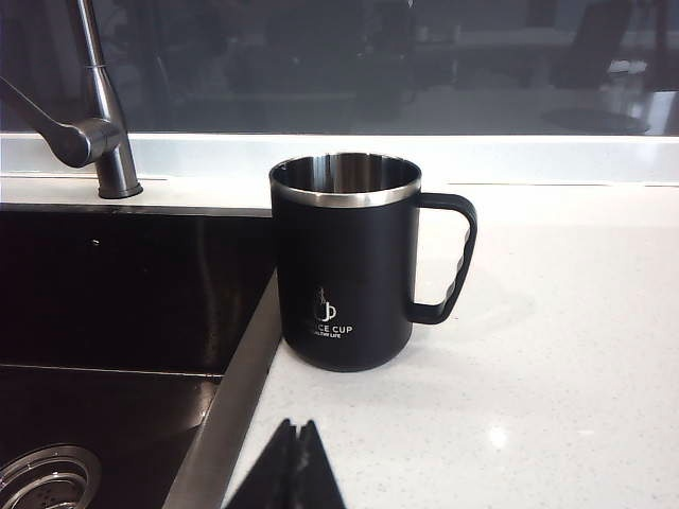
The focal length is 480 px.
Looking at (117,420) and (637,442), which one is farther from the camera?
(117,420)

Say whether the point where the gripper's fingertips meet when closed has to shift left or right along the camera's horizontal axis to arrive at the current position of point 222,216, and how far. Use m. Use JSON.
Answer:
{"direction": "left", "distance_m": 0.115}

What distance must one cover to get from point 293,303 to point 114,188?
0.400 m

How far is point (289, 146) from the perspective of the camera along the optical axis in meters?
0.599

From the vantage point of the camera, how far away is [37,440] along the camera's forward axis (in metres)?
0.484

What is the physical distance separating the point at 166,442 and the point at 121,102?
411 mm

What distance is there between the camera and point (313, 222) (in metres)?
0.234

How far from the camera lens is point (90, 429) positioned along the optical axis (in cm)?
49.6

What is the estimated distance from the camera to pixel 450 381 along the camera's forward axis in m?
0.270

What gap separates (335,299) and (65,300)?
16.72 inches

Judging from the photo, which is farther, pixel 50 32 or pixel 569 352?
pixel 50 32

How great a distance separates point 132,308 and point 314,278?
368mm

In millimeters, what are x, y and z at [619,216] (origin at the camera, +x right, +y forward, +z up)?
(283, 502, 37)

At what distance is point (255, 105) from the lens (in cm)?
59.7

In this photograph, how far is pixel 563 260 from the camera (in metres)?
0.410

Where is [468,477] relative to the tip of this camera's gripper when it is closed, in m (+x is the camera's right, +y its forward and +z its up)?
(0.063, 0.118, -0.062)

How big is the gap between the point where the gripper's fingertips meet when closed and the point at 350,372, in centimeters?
18.3

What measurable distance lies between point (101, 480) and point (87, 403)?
0.116 meters

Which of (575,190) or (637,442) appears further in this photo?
(575,190)

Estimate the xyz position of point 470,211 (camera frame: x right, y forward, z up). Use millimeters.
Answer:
(64, 245, 21)

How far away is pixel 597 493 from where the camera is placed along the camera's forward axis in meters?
0.207

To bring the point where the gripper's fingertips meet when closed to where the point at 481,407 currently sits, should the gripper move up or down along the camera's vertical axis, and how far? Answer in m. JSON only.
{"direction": "down", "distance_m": 0.043}

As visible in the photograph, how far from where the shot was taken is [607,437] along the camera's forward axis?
23.5cm

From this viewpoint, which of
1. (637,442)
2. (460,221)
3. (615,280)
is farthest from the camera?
(460,221)

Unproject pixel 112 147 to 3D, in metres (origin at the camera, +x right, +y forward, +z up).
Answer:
(-0.260, 0.542, 0.117)

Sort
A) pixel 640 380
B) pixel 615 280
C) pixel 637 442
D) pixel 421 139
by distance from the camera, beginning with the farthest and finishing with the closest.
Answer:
1. pixel 421 139
2. pixel 615 280
3. pixel 640 380
4. pixel 637 442

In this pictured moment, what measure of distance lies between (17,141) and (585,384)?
0.689 m
